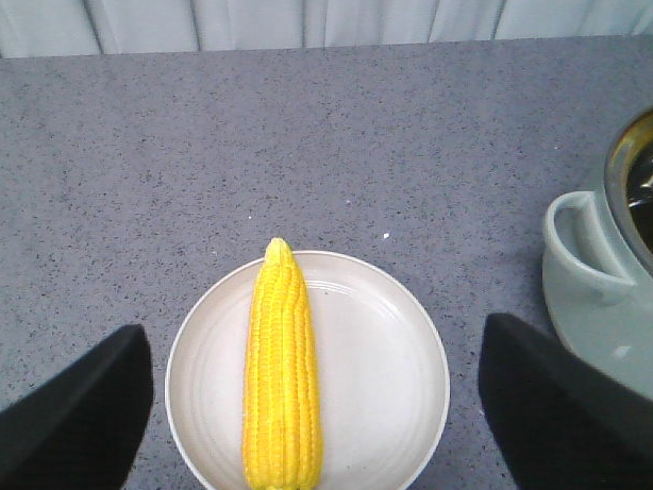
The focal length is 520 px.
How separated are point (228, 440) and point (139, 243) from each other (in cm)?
19.8

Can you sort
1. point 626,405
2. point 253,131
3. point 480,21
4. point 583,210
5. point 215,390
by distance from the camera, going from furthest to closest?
point 480,21 > point 253,131 > point 215,390 > point 583,210 > point 626,405

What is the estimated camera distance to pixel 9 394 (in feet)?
1.279

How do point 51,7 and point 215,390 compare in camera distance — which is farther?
point 51,7

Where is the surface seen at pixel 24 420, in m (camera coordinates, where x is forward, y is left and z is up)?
(0.080, 0.045, -0.026)

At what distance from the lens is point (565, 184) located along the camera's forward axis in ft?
1.710

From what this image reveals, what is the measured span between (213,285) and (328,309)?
0.100 m

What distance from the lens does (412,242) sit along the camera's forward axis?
47.6 centimetres

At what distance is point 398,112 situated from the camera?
0.586m

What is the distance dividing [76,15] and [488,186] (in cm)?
49.9

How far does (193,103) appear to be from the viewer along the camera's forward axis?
59.0cm

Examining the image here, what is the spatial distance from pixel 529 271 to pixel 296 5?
1.316 feet

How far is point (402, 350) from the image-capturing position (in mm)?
401

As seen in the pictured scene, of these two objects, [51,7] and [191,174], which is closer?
[191,174]

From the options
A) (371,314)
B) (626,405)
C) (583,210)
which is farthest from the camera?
(371,314)

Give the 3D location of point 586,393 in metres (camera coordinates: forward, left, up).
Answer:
(0.087, -0.041, -0.024)

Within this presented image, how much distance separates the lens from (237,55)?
0.643m

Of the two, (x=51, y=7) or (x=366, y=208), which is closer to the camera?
(x=366, y=208)

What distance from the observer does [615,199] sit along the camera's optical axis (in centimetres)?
33.4

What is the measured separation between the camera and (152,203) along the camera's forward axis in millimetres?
500

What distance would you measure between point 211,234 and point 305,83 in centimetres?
24.0

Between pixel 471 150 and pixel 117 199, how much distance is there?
1.172 ft

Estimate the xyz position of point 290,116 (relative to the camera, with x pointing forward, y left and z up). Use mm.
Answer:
(580, 40, 142)
